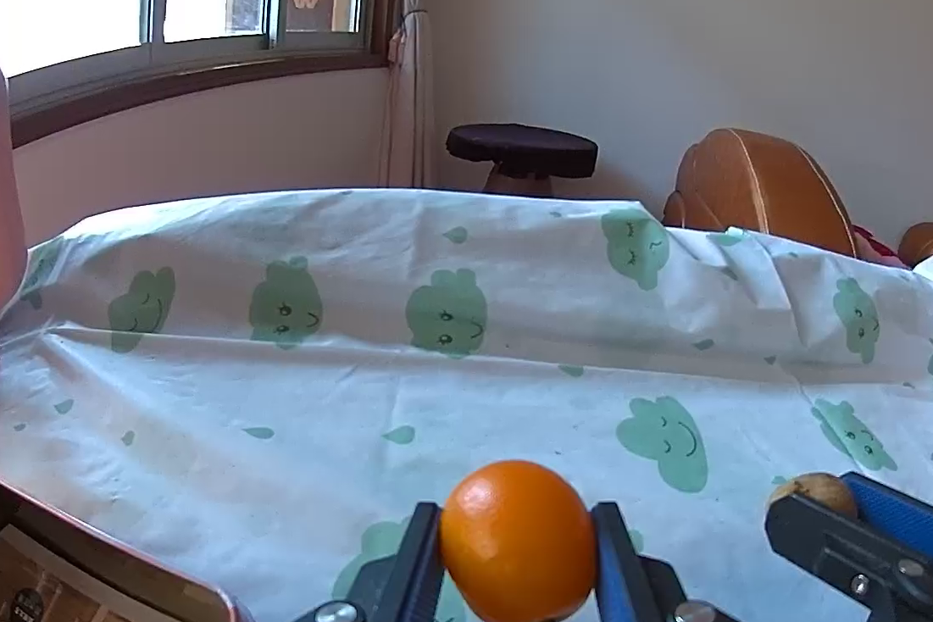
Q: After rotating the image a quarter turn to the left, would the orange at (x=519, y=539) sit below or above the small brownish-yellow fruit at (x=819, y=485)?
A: below
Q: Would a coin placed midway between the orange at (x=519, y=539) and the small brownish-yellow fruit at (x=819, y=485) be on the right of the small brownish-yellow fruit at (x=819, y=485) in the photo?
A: no
